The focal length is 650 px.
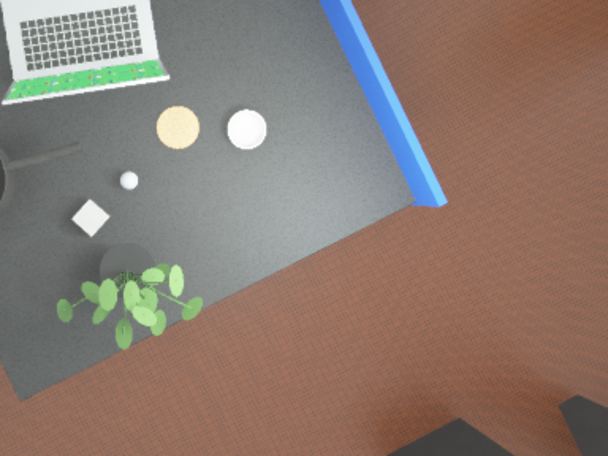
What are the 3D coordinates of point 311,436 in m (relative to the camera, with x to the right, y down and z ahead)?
(0.015, 0.765, 2.477)

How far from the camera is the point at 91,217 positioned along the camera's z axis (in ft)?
4.51

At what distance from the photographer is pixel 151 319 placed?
3.606 feet

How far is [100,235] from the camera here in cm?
141.7

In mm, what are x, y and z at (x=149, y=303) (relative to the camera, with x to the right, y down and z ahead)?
(-288, 142, 1189)

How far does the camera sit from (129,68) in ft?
4.39

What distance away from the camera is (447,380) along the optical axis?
259.8 cm

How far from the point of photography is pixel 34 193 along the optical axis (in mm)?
1373

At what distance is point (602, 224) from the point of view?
8.921 ft

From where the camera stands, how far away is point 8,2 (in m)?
1.32
